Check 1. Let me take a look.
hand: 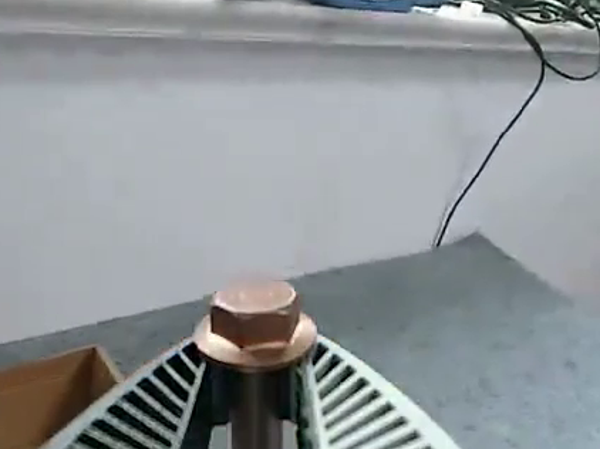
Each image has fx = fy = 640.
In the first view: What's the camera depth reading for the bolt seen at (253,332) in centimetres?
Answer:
11.5
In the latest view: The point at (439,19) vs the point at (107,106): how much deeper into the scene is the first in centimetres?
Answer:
11.1
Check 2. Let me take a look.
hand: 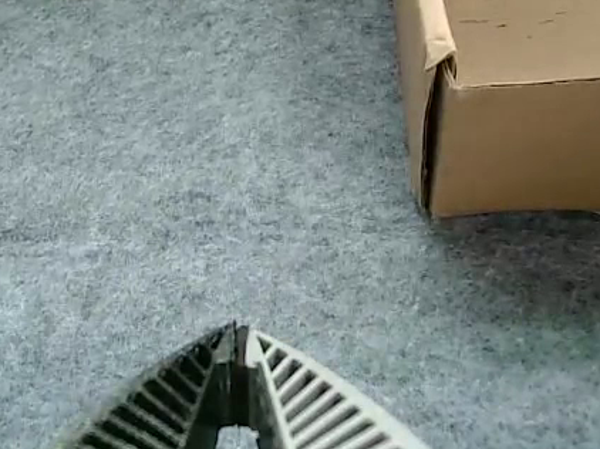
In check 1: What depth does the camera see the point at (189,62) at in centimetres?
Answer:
48.9
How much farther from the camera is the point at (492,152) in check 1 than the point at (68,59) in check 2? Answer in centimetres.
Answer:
50.3
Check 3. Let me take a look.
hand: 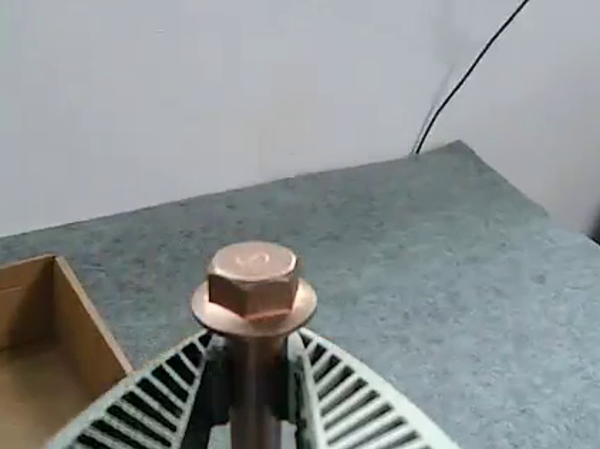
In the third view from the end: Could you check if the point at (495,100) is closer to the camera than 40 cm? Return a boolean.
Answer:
false
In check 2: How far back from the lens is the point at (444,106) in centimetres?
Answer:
15.4
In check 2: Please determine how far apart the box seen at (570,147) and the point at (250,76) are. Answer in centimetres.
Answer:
12.1
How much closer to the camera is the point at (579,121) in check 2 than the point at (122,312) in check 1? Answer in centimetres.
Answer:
39.1
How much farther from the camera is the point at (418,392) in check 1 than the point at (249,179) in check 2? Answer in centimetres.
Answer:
30.2
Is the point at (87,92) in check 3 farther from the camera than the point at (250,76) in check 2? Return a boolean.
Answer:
true
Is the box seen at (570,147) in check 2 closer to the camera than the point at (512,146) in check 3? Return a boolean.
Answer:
true
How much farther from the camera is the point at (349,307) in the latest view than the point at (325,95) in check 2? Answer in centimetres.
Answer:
27.6
